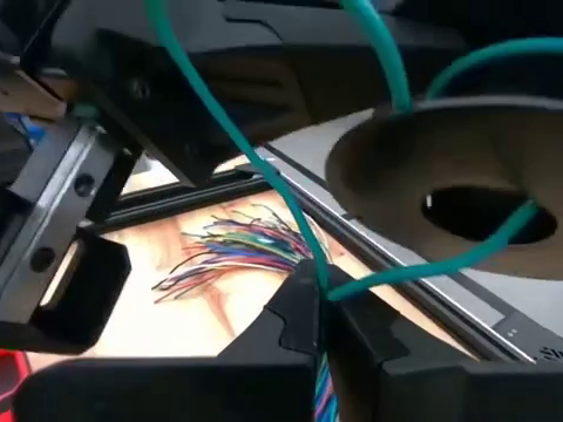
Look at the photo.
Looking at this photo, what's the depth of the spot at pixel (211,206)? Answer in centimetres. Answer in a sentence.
The estimated depth of the spot at pixel (211,206) from the camera is 59.1 centimetres.

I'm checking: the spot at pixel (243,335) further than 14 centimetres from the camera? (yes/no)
No.

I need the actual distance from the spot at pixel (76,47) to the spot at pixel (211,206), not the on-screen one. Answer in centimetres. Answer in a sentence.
In the real scene, the spot at pixel (76,47) and the spot at pixel (211,206) are separated by 51.9 centimetres, point to point.

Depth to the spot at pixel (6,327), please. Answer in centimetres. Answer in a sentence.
From the lens, the spot at pixel (6,327) is about 8.5 centimetres away.

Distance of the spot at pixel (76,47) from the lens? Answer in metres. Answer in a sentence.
The spot at pixel (76,47) appears at a camera distance of 0.077 metres.

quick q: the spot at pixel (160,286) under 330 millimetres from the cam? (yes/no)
No.

